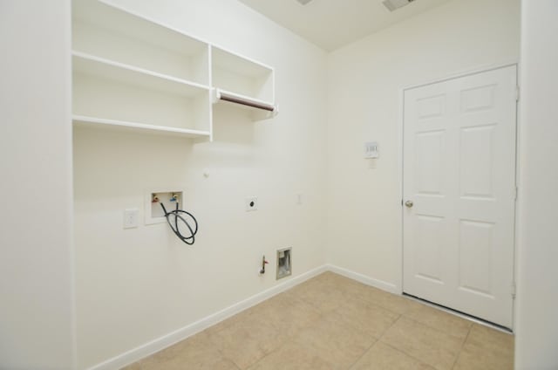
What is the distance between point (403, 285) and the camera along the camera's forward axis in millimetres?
2578

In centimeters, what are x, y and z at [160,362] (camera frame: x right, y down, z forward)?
(-81, 122, 168)

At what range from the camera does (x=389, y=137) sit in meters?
2.63

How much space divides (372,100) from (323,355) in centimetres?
250

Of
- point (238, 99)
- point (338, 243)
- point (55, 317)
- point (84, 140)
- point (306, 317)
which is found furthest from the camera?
point (338, 243)

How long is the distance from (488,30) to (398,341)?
2.61m

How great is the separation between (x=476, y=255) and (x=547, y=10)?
1857mm

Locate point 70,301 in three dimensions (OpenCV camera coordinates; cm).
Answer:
(-86, 48, 101)

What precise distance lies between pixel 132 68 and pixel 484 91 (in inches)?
105

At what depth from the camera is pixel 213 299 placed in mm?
2109

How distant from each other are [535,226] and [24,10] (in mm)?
2214

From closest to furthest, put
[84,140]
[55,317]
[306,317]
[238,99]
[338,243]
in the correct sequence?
[55,317] → [84,140] → [238,99] → [306,317] → [338,243]

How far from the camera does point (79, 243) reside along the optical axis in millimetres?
1479

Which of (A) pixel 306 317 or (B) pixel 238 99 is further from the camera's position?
(A) pixel 306 317

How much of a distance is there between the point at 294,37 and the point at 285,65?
14.2 inches

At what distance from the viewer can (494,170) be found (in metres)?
2.02

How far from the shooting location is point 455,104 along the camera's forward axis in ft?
7.18

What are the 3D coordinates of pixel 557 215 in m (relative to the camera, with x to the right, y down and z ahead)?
(1.13, 0.13, 0.99)

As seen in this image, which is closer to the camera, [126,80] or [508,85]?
[126,80]

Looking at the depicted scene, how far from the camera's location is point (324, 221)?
3225mm

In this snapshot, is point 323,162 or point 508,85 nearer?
point 508,85

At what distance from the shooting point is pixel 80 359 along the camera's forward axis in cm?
150

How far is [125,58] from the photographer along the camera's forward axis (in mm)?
1606
